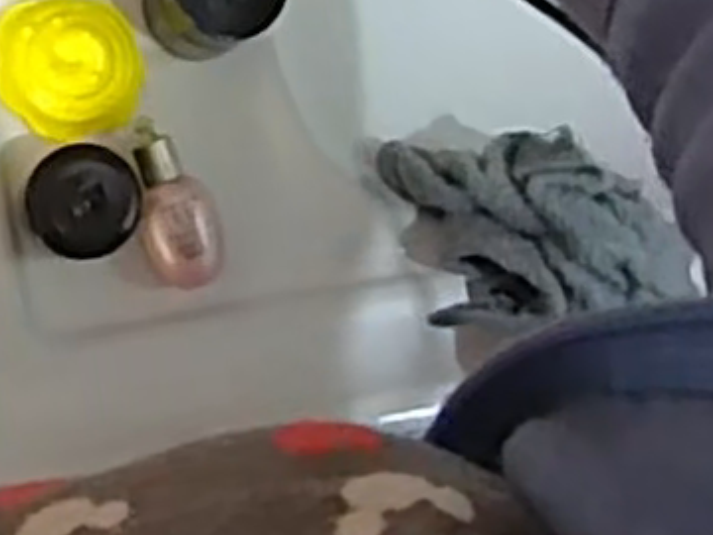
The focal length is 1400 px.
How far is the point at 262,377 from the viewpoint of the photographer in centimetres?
64.8

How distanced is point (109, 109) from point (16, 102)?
0.040 meters

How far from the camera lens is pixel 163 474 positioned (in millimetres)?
309

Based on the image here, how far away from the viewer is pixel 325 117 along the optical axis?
2.119 feet

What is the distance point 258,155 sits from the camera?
0.615 meters

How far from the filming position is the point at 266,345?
2.117 feet

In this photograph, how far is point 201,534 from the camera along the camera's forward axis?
278 mm

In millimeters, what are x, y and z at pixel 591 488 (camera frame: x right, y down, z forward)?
(43, 41, 272)

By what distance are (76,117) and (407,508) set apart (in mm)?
340

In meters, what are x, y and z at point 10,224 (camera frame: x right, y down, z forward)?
(-0.147, -0.018, 0.585)

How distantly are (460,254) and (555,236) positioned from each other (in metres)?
0.044

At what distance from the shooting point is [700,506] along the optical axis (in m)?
0.245

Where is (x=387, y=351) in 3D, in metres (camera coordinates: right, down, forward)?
(0.013, 0.037, 0.635)

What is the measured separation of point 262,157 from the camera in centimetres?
61.4

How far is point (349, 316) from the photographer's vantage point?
63.5 cm
